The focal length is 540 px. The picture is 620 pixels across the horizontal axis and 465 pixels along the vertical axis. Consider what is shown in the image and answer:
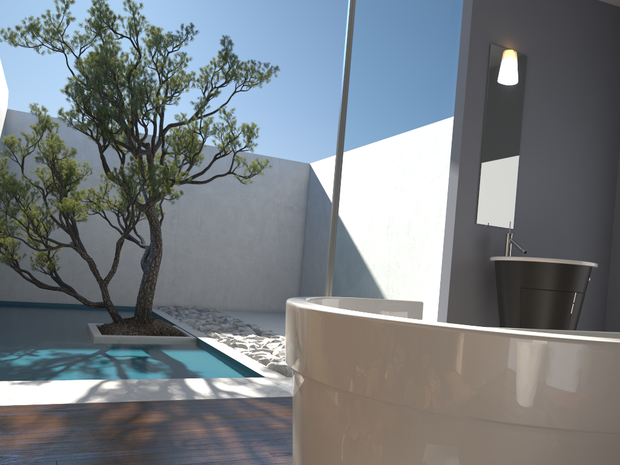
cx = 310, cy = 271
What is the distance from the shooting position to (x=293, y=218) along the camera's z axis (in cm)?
970

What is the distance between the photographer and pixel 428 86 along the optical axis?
12.1 ft

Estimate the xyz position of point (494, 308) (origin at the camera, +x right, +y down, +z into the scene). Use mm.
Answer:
(1336, 269, 3881)

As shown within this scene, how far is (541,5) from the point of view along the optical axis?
3.98 m

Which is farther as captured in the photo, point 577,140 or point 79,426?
point 577,140

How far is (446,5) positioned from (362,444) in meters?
3.65

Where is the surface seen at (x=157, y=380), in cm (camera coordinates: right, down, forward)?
(-99, 71, 346)

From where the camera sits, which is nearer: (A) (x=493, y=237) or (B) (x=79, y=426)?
(B) (x=79, y=426)

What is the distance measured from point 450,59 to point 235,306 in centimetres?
632

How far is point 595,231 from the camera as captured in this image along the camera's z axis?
14.2ft

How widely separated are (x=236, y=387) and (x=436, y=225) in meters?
1.76

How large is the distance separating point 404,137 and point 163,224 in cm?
590

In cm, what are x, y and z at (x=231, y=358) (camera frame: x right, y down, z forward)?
(-67, 74, 456)

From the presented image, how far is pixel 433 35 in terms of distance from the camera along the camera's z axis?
3.70m

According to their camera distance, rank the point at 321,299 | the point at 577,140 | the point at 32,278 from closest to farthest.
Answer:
the point at 321,299 → the point at 577,140 → the point at 32,278

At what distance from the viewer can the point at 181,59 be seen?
514 cm

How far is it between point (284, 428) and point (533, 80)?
313cm

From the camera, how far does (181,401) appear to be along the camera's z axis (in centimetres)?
298

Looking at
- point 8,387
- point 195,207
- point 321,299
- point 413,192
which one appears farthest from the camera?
point 195,207

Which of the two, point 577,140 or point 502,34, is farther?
point 577,140

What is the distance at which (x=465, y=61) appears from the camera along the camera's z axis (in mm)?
3715

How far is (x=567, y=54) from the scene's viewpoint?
412 cm

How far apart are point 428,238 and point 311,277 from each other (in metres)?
5.72
